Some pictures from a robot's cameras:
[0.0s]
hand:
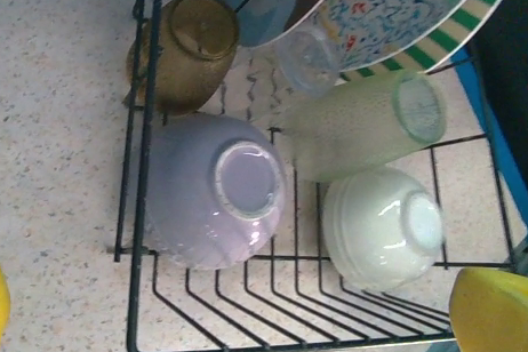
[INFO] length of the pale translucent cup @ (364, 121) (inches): 5.2
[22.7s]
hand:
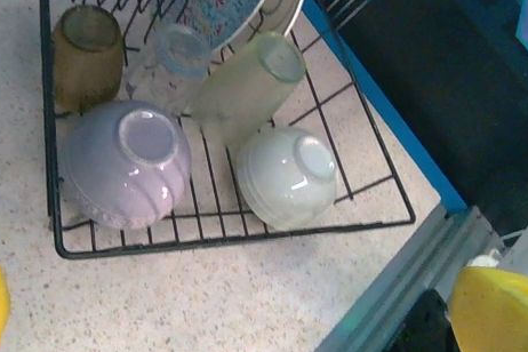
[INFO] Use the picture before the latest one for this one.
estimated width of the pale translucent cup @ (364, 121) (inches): 2.8
